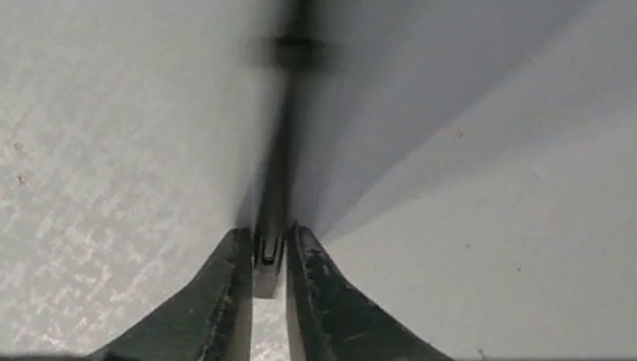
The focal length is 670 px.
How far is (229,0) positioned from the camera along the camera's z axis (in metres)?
0.113

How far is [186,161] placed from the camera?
0.135 meters

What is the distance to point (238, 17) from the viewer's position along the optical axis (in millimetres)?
115

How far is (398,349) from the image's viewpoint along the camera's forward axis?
0.081 m

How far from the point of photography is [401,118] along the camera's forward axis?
0.131 m

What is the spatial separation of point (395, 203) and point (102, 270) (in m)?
0.069

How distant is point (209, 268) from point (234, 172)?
30mm

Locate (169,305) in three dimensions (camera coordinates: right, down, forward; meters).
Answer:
(-0.022, 0.018, 0.096)

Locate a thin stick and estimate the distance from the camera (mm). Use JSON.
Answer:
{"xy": [286, 112], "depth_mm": 128}

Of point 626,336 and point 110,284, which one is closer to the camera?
point 110,284

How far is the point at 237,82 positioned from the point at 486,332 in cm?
9.7

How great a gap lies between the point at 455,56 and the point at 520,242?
0.053m

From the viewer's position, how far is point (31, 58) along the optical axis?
117mm

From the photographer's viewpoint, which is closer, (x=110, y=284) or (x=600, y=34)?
(x=600, y=34)

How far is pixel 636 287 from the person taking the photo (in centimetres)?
16.7

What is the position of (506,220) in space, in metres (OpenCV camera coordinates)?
(0.041, 0.009, 0.150)

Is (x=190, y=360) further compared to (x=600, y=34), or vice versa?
(x=600, y=34)

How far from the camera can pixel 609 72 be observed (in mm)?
127
